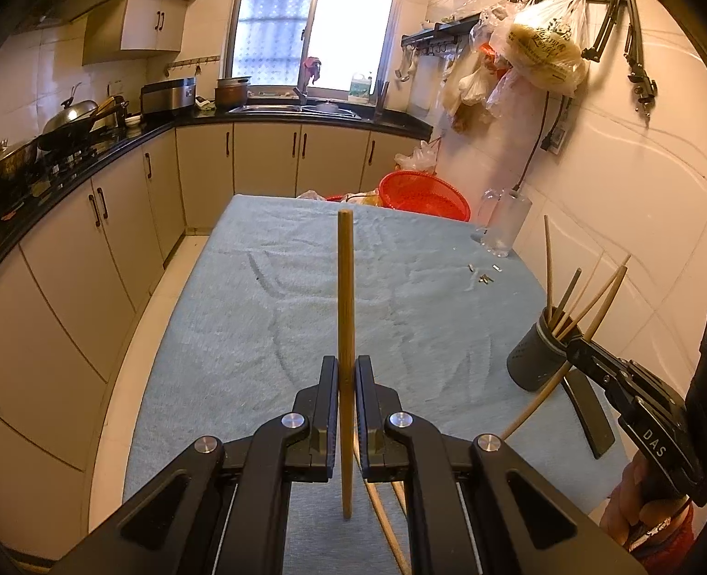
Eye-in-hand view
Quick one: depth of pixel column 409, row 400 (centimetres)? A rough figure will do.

Approx. 30 centimetres.

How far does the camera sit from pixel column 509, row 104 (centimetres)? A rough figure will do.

Approx. 61 centimetres.

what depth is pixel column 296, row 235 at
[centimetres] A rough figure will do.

Approx. 51 centimetres.

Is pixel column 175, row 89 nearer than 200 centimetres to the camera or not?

Yes.

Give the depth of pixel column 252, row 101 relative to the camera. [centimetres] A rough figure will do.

Approx. 154 centimetres.

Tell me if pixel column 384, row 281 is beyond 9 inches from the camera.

Yes.

